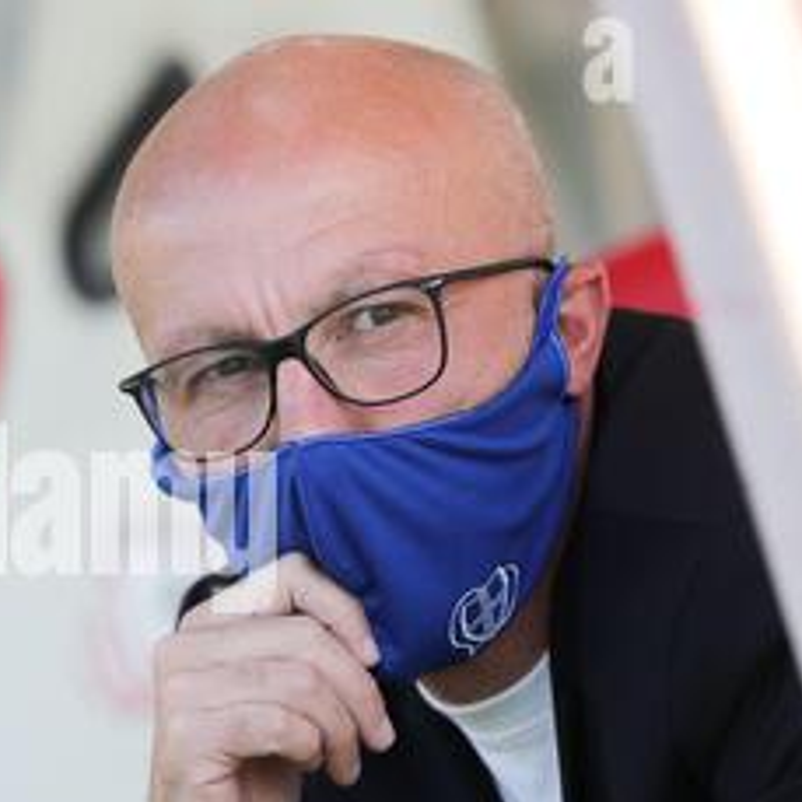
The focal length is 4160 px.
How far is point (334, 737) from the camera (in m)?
1.310
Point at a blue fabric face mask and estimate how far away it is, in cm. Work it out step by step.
Pixel: (418, 509)
Endpoints: (232, 562), (572, 467)
Size in the image = √((572 - 232)² + (562 - 467)²) = 353 px
True size ≈ 11.0 cm
Depth = focal length · true size / size in the image = 4160 · 11.0 / 353 = 129.6 cm
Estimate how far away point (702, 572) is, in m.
1.310
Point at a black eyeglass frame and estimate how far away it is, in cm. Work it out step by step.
Pixel: (309, 362)
Endpoints: (145, 418), (555, 264)
Size in the image = √((555 - 145)² + (418 - 264)²) = 438 px
True size ≈ 14.3 cm
Depth = focal length · true size / size in the image = 4160 · 14.3 / 438 = 135.8 cm
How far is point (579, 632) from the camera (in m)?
1.329
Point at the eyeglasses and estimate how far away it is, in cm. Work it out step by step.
Pixel: (327, 344)
Endpoints: (148, 422), (551, 271)
Size in the image = √((551 - 148)² + (422 - 271)²) = 430 px
True size ≈ 13.4 cm
Depth = focal length · true size / size in the image = 4160 · 13.4 / 430 = 129.6 cm
